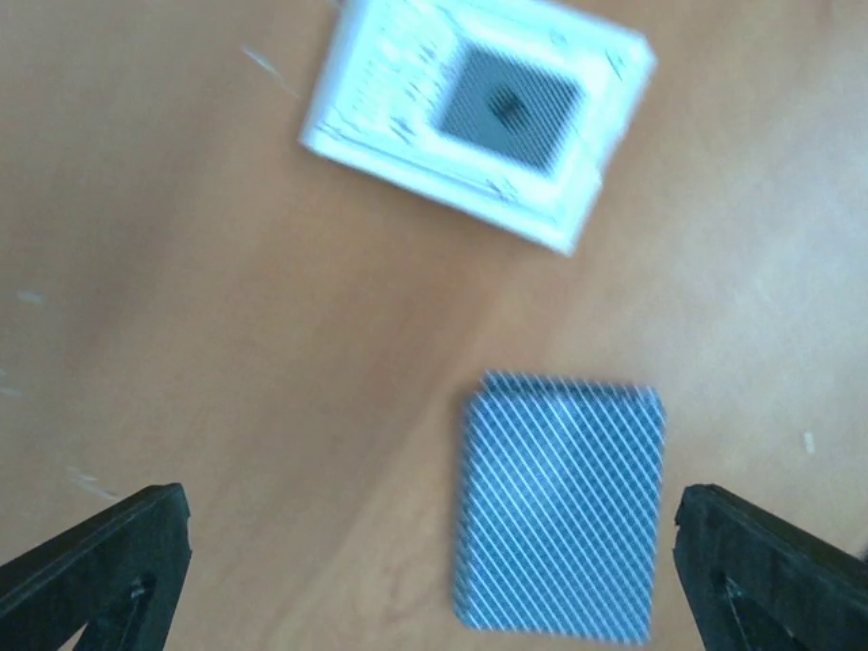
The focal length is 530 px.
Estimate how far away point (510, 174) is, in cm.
16.1
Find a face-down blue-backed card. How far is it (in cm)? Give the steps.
Location: (560, 505)
Edge pixels: (458, 499), (658, 516)
Size in the image = sqrt((658 - 458)**2 + (516 - 499)**2) = 201 px
True size ~ 6.9 cm
Depth = focal length * true size / size in the image = 530 * 6.9 / 201 = 18.2 cm
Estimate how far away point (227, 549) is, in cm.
20.9
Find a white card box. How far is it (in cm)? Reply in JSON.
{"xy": [475, 115], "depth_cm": 16.0}
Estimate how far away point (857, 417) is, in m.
0.180
